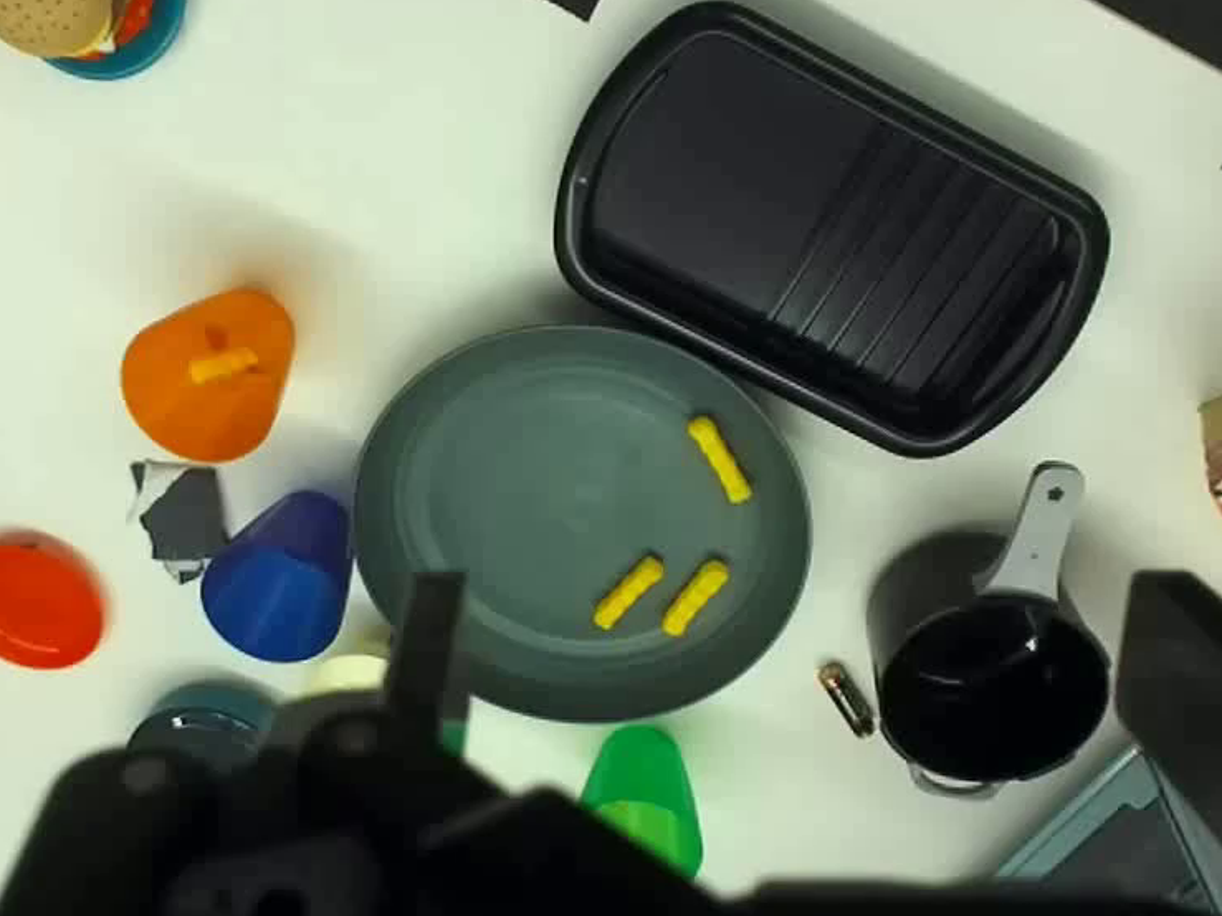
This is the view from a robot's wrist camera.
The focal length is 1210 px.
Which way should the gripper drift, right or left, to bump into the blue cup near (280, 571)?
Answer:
Left.
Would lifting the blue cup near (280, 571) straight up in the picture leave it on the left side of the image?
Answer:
Yes.
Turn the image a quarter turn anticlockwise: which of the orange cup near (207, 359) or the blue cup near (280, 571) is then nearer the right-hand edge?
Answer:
The blue cup.
